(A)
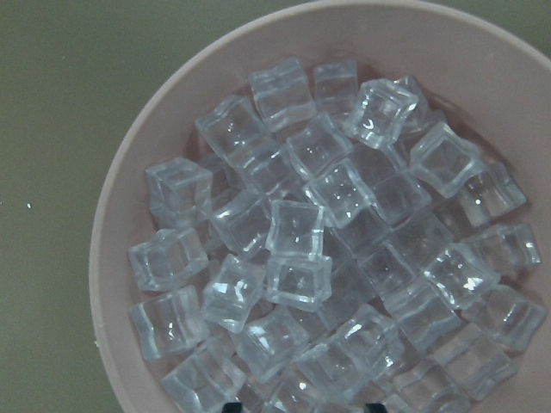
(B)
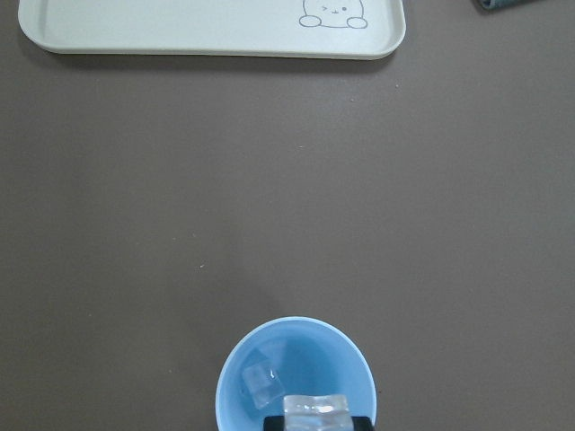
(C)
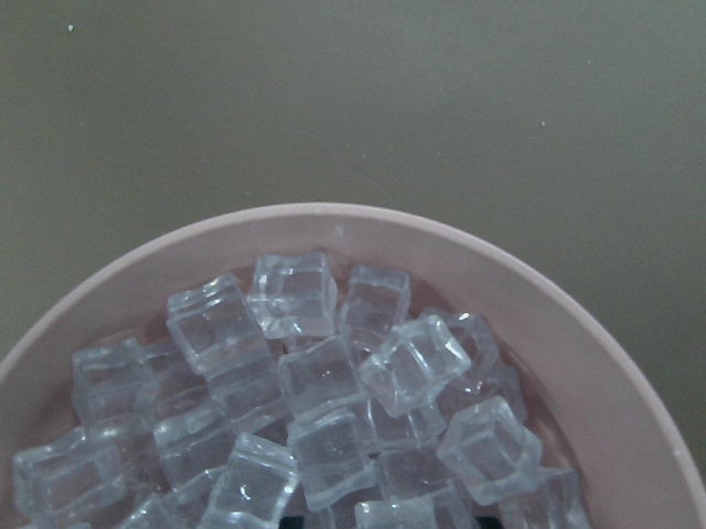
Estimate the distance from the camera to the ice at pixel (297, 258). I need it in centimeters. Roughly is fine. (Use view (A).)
Somewhere near 17 cm.
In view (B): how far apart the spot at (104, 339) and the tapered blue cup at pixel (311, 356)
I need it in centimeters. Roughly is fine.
Close to 13 cm.
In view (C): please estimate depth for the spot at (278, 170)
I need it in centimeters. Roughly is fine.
Close to 25 cm.
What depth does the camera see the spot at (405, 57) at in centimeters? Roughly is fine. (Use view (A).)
Roughly 17 cm from the viewpoint.
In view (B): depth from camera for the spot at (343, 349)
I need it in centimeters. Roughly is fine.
22 cm, roughly.
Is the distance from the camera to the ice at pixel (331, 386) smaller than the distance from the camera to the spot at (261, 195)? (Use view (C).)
Yes
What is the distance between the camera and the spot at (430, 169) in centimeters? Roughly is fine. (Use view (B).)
Close to 33 cm.
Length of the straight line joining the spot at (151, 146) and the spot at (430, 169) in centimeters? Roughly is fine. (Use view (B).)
About 21 cm.
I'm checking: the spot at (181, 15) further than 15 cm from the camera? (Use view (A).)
Yes
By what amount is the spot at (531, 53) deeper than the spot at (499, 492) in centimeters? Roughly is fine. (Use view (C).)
The spot at (531, 53) is 10 cm farther back.
